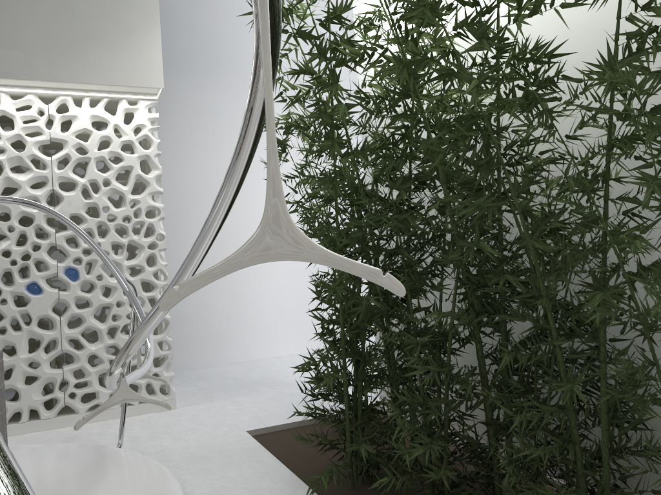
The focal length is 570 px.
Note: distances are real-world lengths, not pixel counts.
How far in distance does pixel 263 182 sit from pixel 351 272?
777 cm

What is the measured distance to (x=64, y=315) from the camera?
535cm

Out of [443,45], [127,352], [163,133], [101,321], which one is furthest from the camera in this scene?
[163,133]

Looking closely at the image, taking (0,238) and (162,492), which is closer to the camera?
(162,492)

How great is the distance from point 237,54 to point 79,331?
16.1ft

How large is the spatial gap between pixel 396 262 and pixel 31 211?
11.9 feet

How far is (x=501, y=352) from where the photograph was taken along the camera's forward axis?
3137mm

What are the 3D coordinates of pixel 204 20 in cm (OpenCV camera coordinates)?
(-184, -331, 833)

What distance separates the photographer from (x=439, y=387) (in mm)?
3232

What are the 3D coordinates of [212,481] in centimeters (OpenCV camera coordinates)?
(-76, 152, 371)

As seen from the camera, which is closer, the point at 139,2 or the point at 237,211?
the point at 139,2

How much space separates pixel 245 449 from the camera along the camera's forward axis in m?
4.31

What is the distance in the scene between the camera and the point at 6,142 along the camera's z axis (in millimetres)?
5212

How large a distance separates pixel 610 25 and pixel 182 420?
455 centimetres

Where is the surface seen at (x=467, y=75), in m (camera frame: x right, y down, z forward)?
(0.55, -0.70, 2.31)

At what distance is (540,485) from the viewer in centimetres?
269

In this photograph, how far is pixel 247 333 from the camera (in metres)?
8.37

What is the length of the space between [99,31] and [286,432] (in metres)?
3.95

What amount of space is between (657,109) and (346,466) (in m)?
2.57

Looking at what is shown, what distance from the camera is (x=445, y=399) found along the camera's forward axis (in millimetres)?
3014

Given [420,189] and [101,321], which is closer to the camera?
[420,189]

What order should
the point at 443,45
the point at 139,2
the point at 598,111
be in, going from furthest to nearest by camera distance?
the point at 139,2 → the point at 443,45 → the point at 598,111

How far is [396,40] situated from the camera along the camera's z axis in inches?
118
